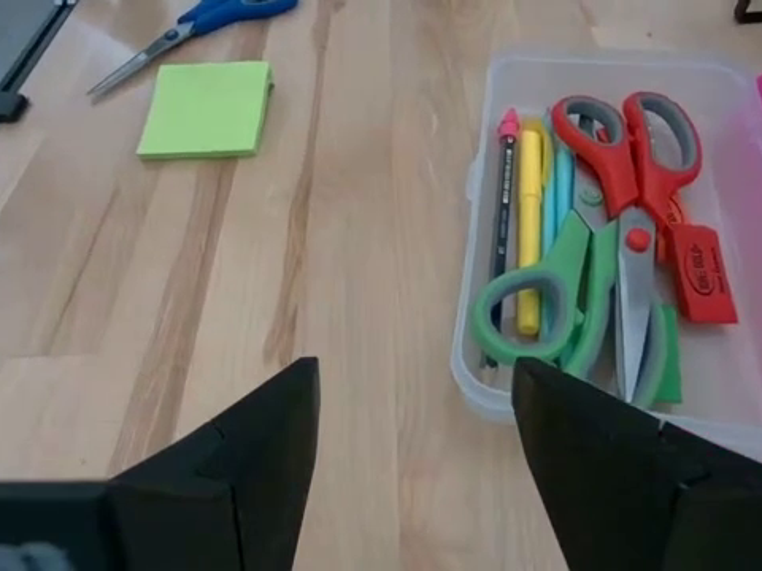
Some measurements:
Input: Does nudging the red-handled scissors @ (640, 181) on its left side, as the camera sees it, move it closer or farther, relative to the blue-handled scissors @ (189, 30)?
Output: farther
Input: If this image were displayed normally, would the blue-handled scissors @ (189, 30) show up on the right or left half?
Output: left
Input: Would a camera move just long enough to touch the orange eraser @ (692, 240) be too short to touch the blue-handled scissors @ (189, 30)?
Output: yes
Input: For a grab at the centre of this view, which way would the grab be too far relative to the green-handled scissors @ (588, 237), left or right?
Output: left
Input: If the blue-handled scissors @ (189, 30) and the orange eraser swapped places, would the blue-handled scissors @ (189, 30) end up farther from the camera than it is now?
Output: no
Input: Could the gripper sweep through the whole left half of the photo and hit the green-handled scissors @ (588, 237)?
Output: no
